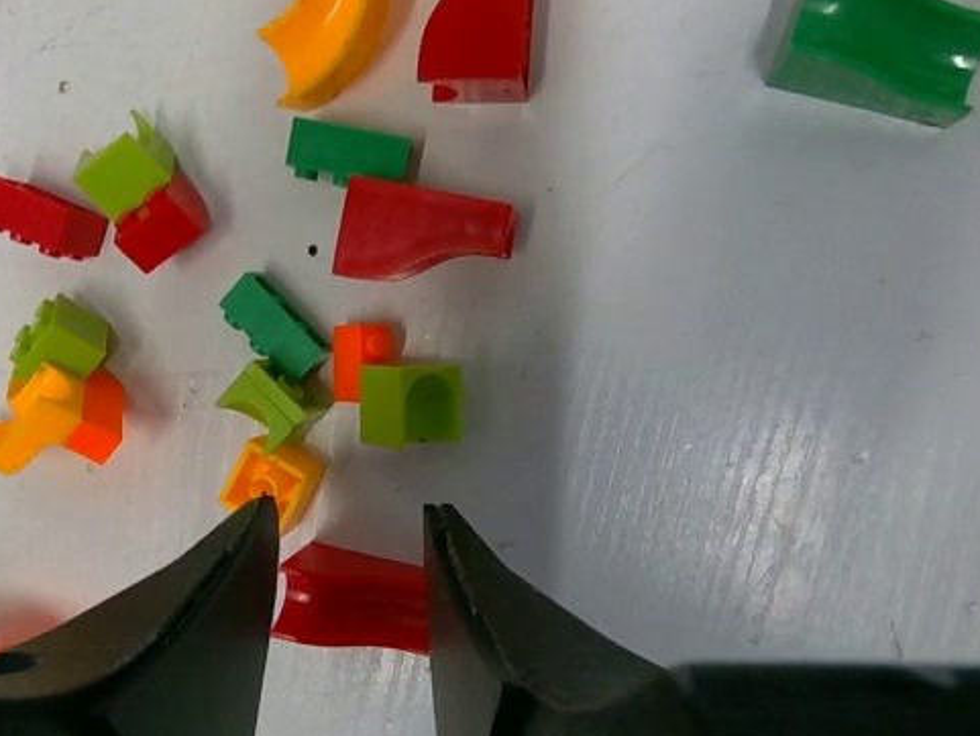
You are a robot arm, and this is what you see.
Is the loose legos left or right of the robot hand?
right
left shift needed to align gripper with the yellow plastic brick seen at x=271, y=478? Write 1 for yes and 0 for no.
1
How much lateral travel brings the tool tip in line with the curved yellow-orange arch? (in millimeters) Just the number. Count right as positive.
-4
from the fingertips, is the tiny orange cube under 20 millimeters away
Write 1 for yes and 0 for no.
0
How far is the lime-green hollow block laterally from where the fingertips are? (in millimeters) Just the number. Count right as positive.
+11
